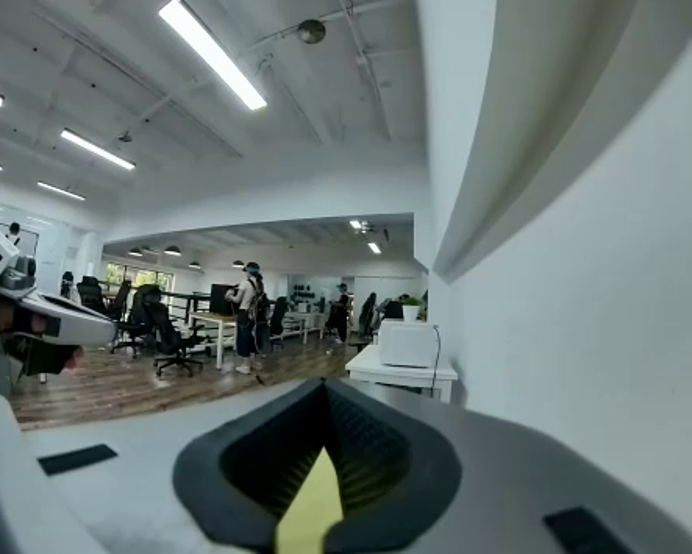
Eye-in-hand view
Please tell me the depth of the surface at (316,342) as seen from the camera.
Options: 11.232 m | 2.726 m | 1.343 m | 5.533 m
5.533 m

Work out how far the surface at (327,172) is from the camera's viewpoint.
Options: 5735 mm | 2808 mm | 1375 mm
2808 mm

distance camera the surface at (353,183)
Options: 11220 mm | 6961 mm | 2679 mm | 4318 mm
2679 mm

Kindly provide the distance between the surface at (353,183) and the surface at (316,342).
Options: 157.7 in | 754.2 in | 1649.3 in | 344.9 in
157.7 in

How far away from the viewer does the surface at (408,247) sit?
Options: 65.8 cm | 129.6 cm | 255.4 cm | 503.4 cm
503.4 cm

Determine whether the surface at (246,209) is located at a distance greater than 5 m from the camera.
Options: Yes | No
No

